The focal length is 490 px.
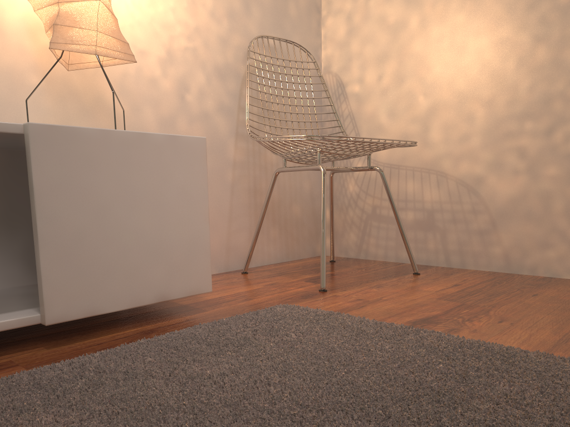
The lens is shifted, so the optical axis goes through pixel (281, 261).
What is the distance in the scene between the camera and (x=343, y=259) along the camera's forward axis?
2.18m

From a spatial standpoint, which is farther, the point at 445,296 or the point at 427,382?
the point at 445,296

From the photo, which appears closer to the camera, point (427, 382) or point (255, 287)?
point (427, 382)

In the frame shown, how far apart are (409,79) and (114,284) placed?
4.73ft

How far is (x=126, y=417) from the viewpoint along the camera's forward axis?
2.06 feet

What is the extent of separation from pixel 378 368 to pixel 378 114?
1504 millimetres

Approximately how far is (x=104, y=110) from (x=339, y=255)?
3.93ft

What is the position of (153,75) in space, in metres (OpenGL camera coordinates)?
(-0.42, 0.60, -1.60)

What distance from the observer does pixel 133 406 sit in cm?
66

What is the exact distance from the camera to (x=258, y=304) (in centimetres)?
134

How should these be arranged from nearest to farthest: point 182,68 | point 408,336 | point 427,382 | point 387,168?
1. point 427,382
2. point 408,336
3. point 182,68
4. point 387,168

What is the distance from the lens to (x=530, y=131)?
65.3 inches

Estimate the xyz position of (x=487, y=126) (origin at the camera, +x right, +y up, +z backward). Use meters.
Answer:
(0.74, 0.48, -1.75)

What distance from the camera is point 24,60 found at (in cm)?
132

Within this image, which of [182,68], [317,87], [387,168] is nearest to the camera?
[182,68]

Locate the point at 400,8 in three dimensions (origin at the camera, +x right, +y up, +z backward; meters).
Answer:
(0.47, 0.99, -1.92)

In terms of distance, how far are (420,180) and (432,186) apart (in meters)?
0.06

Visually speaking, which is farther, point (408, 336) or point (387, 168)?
point (387, 168)

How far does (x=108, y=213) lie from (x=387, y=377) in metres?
0.67

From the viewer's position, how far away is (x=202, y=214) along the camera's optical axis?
122 cm

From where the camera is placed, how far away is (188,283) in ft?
3.98

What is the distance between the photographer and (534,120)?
164 centimetres

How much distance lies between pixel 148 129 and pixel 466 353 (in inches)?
47.9
